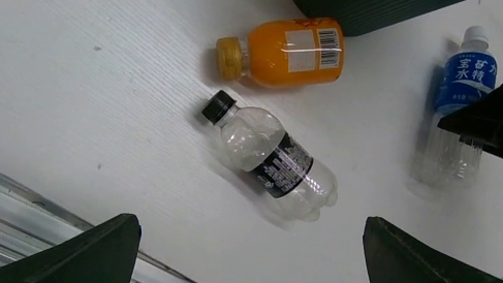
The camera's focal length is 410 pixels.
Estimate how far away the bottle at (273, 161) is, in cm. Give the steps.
Real size ≈ 14.8 cm
Edges: (211, 99), (320, 208)
Size in the image = sqrt((320 - 211)^2 + (208 - 99)^2) = 154 px
Depth = focal length * real size / size in the image = 410 * 14.8 / 154 = 39.4 cm
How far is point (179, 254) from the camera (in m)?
0.391
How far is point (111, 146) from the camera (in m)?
0.363
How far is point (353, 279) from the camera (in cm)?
48.5
